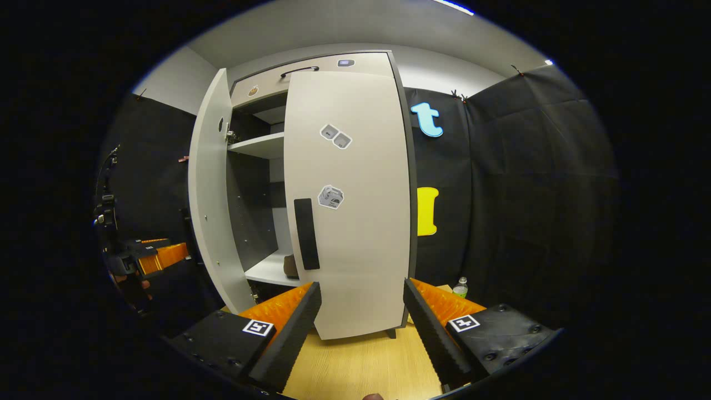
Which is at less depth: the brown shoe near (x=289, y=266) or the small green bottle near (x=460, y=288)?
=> the brown shoe
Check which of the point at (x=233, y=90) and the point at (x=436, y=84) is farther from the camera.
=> the point at (x=436, y=84)
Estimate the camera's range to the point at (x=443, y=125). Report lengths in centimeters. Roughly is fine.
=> 101 centimeters
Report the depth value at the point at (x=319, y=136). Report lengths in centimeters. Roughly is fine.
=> 32 centimeters
